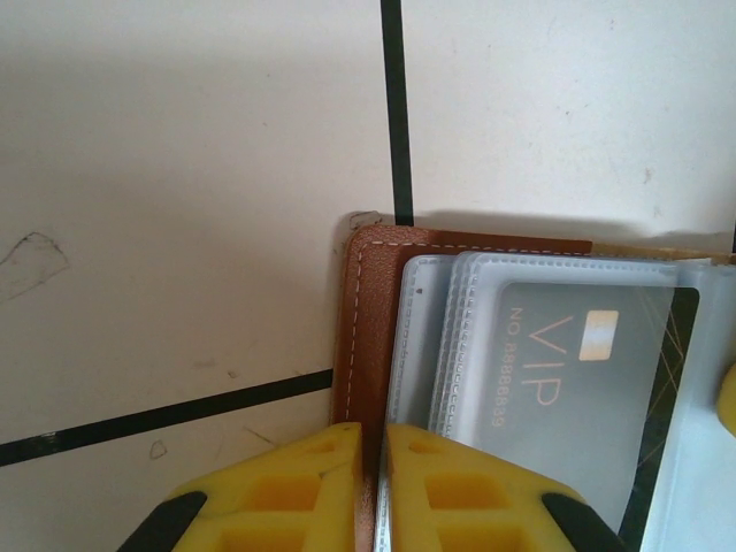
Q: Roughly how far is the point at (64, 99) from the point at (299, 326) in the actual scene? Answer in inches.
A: about 2.0in
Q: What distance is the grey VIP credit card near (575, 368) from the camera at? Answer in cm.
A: about 9.5cm
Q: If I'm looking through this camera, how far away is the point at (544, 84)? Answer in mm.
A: about 93mm
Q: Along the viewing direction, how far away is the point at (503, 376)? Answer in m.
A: about 0.090m
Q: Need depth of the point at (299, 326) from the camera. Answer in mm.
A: about 87mm
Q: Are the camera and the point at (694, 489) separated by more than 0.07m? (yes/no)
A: yes
